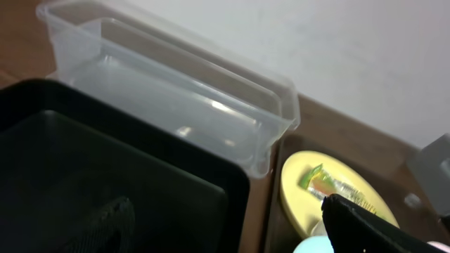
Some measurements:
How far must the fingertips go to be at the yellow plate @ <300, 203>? Estimated at 10 inches.
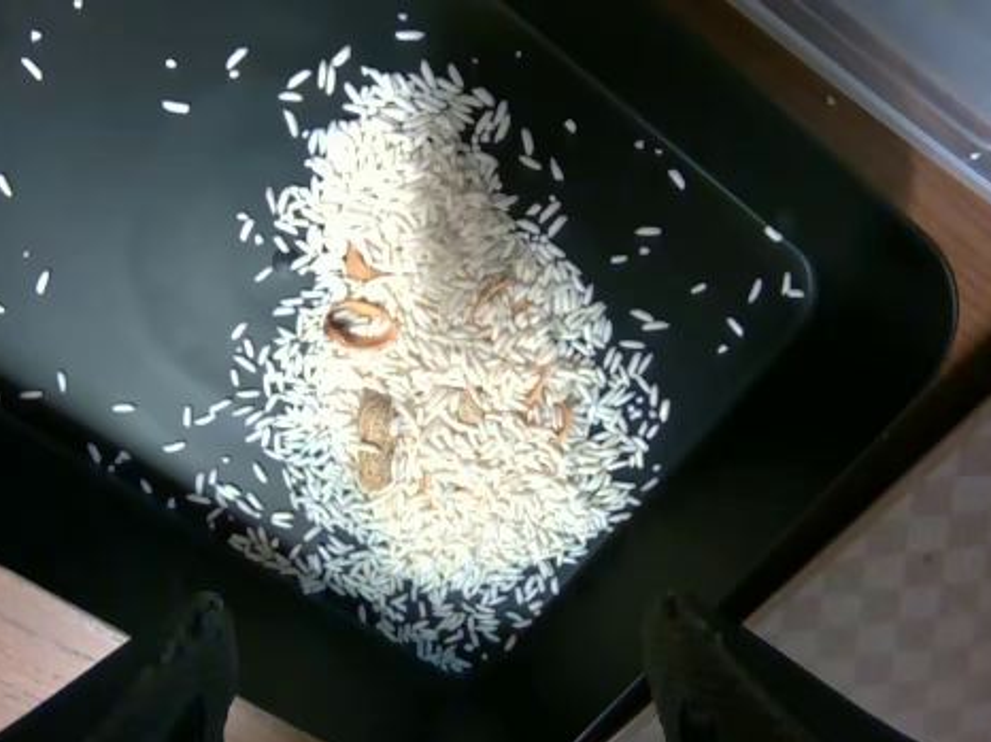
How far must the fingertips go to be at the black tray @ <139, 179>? Estimated at 5 inches.
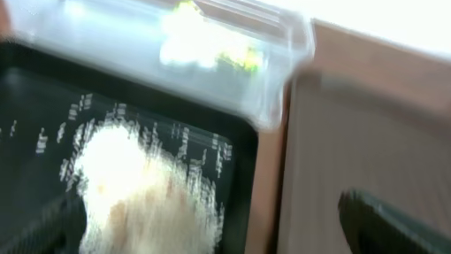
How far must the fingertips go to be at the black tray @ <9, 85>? Estimated at 11 inches.
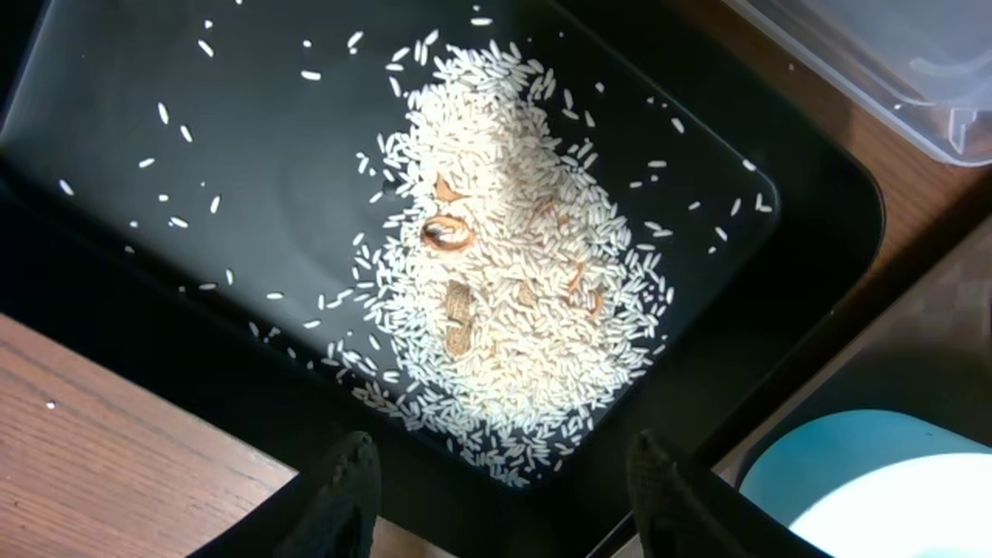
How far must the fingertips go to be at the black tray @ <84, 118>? Estimated at 7 inches.
